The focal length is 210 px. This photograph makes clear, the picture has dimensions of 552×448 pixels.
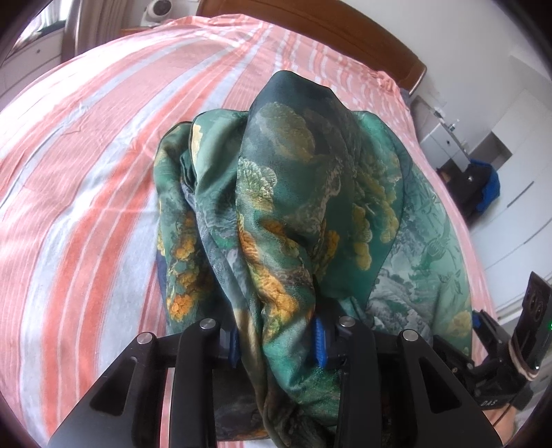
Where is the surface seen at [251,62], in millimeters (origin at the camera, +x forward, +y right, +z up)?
(522, -73, 530)

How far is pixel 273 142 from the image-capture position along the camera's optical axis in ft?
0.289

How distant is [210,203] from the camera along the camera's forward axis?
9.8 centimetres

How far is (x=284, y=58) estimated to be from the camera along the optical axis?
0.757 m

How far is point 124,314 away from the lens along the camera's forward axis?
0.350 ft

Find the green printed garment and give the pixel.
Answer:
(304, 214)

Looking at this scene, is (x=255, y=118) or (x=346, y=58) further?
(x=346, y=58)

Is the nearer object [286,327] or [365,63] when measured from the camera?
[286,327]

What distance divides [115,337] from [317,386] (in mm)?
124

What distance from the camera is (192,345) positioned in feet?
0.200

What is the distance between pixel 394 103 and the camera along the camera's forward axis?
4.080ft

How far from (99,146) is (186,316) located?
0.661 ft

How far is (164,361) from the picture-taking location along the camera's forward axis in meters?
0.061

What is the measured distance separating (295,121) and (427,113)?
2130 millimetres

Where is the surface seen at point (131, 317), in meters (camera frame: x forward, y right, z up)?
(0.108, -0.094, -0.058)

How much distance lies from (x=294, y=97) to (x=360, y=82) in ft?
4.856

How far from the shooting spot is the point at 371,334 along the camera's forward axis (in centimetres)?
6.5

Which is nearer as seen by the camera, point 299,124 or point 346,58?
point 299,124
